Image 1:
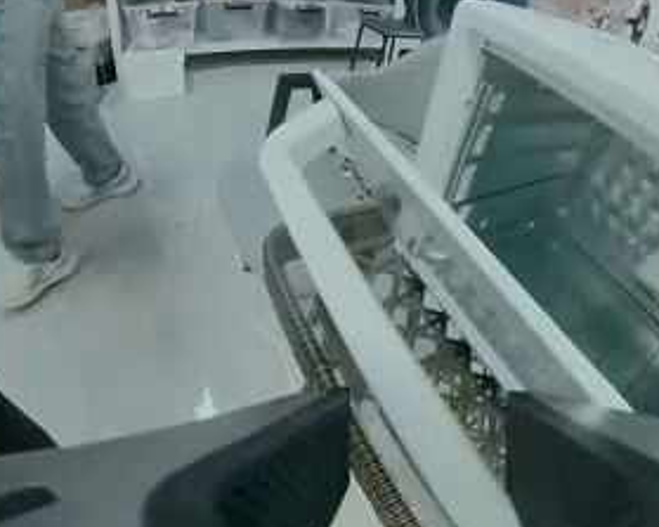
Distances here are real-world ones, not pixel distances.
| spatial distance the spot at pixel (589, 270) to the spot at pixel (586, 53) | 32.7 cm |
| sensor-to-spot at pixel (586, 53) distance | 13.6 cm |
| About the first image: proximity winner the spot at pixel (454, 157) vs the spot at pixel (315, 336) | the spot at pixel (454, 157) |
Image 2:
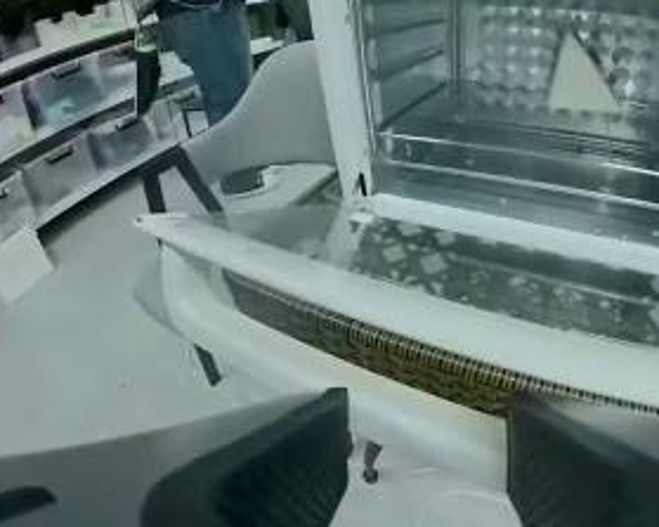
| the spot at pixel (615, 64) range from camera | 30.2 cm |
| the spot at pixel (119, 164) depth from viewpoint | 239.6 cm |
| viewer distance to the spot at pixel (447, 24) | 38.2 cm |
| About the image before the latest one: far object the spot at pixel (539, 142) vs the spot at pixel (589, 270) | the spot at pixel (589, 270) |
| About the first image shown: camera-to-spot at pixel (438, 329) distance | 35.3 cm |
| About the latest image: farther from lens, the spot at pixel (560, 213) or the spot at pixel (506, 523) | the spot at pixel (506, 523) |
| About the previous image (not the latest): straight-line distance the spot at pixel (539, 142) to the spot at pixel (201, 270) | 114.6 cm |
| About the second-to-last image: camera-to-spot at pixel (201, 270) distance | 124.0 cm |
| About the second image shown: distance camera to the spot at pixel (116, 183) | 267.8 cm |
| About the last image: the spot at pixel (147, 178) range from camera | 80.4 cm |
